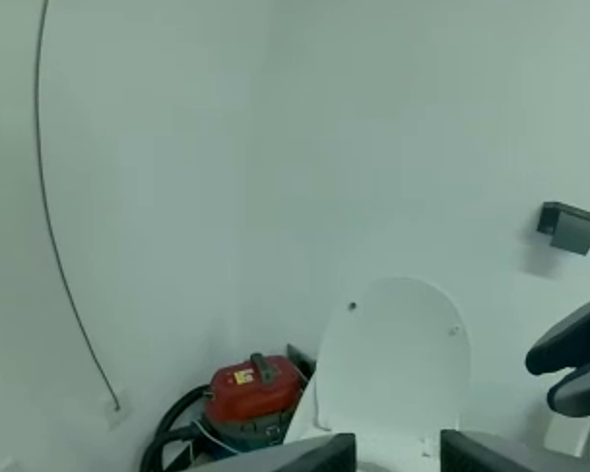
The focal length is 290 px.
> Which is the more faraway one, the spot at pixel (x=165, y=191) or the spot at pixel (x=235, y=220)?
spot at pixel (x=235, y=220)
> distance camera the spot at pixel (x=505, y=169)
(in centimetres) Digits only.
78.0
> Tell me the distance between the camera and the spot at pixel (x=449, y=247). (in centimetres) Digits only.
87.1
